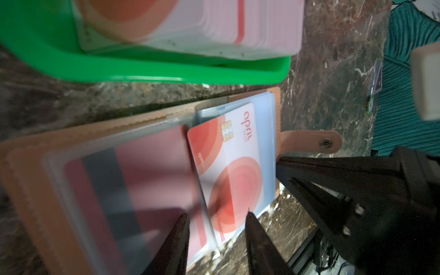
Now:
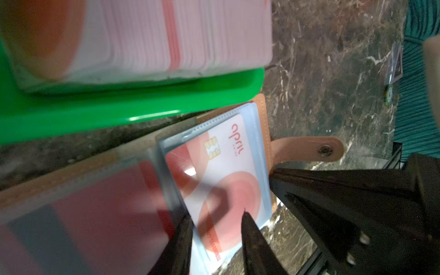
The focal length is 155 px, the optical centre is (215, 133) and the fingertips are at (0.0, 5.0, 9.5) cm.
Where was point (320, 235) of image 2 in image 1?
[319, 214]
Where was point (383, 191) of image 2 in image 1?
[375, 171]
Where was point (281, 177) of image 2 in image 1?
[287, 164]
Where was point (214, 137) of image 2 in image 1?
[229, 121]
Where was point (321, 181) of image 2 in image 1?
[323, 166]
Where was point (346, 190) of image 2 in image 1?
[345, 172]
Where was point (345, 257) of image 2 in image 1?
[341, 230]
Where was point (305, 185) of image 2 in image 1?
[309, 169]
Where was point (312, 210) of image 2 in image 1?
[312, 193]
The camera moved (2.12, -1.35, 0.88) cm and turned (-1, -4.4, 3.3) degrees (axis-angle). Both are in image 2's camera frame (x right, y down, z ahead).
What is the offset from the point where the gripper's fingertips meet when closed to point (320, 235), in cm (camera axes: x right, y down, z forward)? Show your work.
In image 1: (319, 214)
Lens distortion: small
With the camera's turn undone = (319, 214) rotated by (1, 4.4, -3.3) degrees = (341, 208)
Disparity in y = 208 - 235 = -27 px
Pixels from centre = 208 - 133 = 75 px
Depth = (focal length * move down - pixels from centre * move ahead) / disparity = (155 * (-1.35) - 75 * 0.88) / (-27) = (-209.25 - 66) / (-27) = -275.25 / (-27) = 10.2 cm
Right of the camera: about 7.0 cm
Down from the camera: about 6.3 cm
From the fingertips = (right, down, depth) - fingertips = (7.0, 6.3, 10.2) - (0.0, 5.0, 9.5) = (7.0, 1.3, 0.7) cm
Between the fingers? no
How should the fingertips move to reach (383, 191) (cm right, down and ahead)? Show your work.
In image 1: (375, 171)
Lens distortion: small
With the camera's turn undone = (375, 171) rotated by (1, 4.4, -3.3) degrees = (403, 161)
Disparity in y = 161 - 191 = -30 px
Pixels from centre = 161 - 133 = 28 px
Depth = (focal length * move down - pixels from centre * move ahead) / disparity = (155 * (-1.35) - 28 * 0.88) / (-30) = (-209.25 - 24.64) / (-30) = -233.89 / (-30) = 7.8 cm
Right of the camera: about 8.5 cm
Down from the camera: about 2.7 cm
From the fingertips = (right, down, depth) - fingertips = (8.5, 2.7, 7.8) - (0.0, 5.0, 9.5) = (8.5, -2.3, -1.7) cm
Between the fingers? no
